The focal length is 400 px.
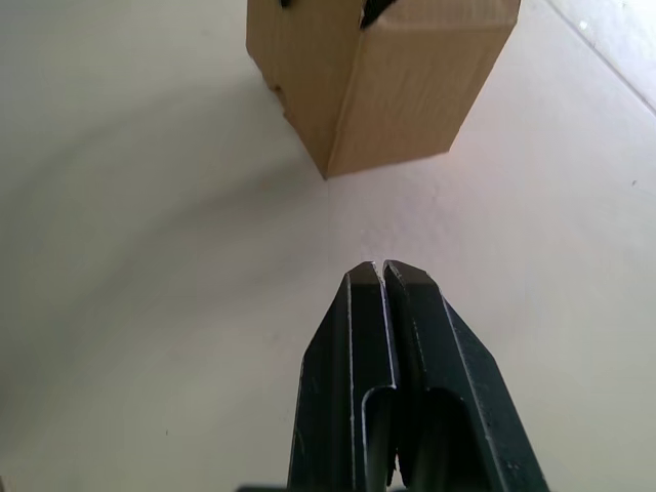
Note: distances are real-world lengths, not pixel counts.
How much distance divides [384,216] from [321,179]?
0.03 m

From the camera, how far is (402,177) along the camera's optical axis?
0.623 ft

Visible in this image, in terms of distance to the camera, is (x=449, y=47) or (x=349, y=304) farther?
(x=449, y=47)

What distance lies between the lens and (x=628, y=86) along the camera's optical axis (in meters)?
0.25

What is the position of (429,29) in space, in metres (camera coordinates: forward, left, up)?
(0.136, -0.035, 0.074)

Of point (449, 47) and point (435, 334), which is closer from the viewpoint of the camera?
point (435, 334)

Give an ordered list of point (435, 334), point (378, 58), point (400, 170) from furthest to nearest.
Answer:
point (400, 170), point (378, 58), point (435, 334)

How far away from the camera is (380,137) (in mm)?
176

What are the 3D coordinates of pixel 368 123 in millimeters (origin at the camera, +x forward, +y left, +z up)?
(165, -16, 50)

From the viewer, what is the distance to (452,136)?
0.640 feet

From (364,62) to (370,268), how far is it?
8.2 centimetres

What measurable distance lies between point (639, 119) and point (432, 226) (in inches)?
6.46

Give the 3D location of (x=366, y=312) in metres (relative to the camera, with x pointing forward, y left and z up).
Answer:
(0.071, -0.007, -0.012)

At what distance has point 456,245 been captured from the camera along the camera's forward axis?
18.0 cm

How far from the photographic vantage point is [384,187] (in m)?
0.19

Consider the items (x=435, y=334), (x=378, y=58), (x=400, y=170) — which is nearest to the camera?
(x=435, y=334)

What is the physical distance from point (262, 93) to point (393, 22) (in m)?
0.09

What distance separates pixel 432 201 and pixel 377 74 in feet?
0.22

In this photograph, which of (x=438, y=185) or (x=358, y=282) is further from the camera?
(x=438, y=185)

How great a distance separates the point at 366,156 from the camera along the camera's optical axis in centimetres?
18.3

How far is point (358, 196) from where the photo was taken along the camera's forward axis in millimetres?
182

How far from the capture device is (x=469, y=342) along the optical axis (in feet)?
0.21
